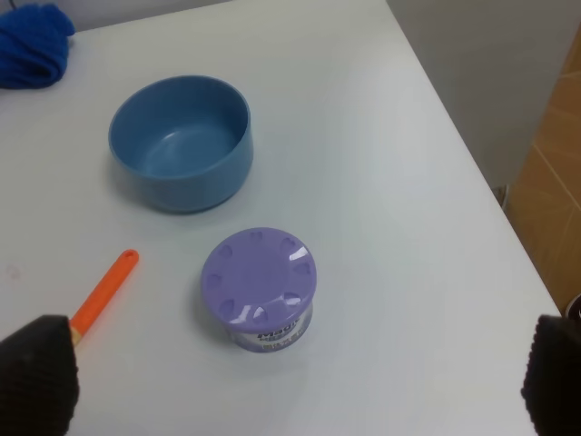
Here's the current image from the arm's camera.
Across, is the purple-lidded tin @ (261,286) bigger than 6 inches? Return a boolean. False
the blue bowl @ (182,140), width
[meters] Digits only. 0.110
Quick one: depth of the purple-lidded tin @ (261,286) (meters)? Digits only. 0.355
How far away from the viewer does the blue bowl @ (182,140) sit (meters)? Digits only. 0.497
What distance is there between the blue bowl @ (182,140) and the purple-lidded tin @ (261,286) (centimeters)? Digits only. 19.9
